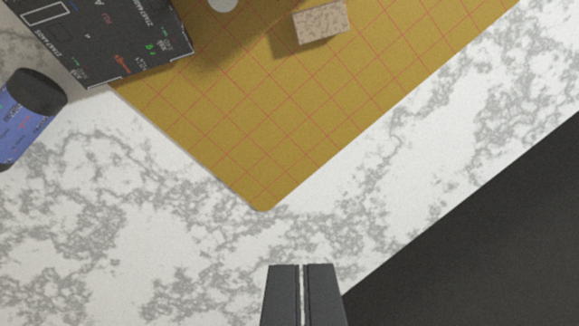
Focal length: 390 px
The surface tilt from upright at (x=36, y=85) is 0 degrees.
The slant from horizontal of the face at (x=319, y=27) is 0 degrees.
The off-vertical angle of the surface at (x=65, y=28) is 60 degrees.
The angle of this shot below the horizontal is 63 degrees.
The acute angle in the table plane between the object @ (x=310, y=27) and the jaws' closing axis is 12 degrees.
